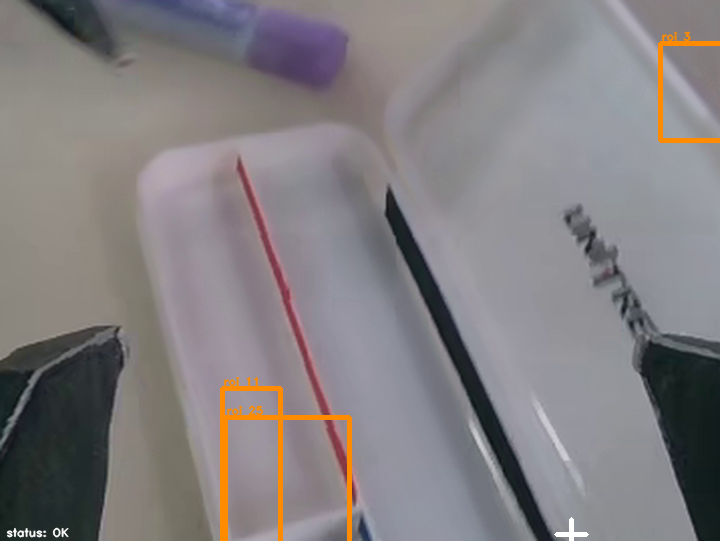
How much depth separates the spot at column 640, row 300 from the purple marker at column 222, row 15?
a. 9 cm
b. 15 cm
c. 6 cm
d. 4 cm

a. 9 cm

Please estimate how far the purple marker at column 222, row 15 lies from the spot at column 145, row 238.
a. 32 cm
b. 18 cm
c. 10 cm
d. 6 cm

c. 10 cm

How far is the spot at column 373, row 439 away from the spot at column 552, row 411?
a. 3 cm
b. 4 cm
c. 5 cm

c. 5 cm

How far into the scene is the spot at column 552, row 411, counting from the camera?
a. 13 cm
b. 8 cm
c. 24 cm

c. 24 cm

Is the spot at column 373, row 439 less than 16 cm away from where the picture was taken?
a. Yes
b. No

b. No

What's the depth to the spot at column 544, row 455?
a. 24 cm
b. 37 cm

a. 24 cm

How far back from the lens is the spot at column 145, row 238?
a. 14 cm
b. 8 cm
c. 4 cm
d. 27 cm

d. 27 cm

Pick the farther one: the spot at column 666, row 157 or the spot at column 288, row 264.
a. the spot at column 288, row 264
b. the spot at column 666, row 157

a. the spot at column 288, row 264

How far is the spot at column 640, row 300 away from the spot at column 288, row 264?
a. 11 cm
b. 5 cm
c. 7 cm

a. 11 cm

